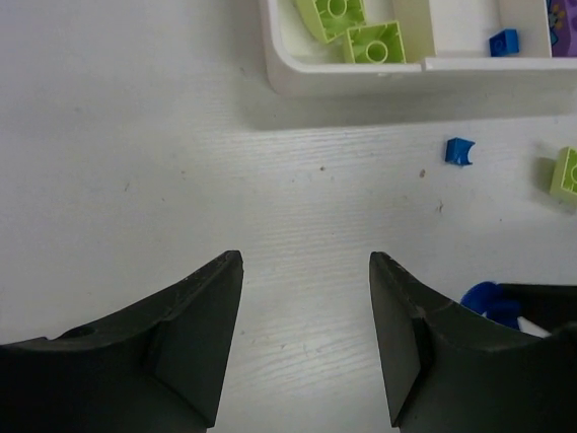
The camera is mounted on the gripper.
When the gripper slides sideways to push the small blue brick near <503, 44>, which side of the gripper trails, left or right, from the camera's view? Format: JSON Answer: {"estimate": "left"}
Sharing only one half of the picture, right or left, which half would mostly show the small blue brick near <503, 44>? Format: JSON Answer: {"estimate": "right"}
